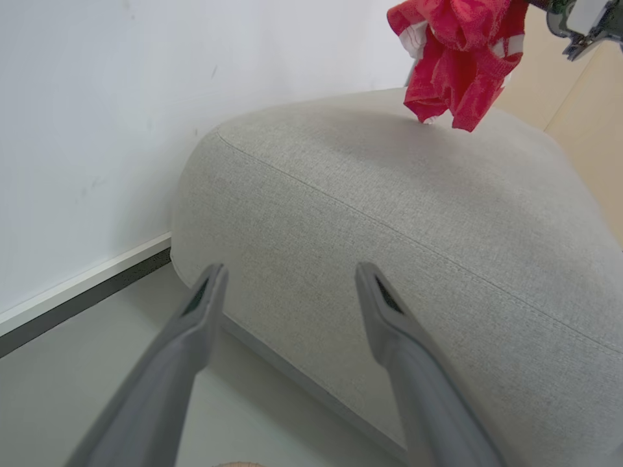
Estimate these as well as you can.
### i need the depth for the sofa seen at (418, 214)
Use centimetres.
Estimated at 31.1 centimetres.

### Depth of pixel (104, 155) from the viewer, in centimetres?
37.7 centimetres or so.

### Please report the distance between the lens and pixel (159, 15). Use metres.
About 0.350 metres from the camera.

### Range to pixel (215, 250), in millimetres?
387 millimetres or so.

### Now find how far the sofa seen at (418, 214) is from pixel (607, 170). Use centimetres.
Estimated: 132.7 centimetres.

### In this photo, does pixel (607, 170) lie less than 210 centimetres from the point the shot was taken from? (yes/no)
yes

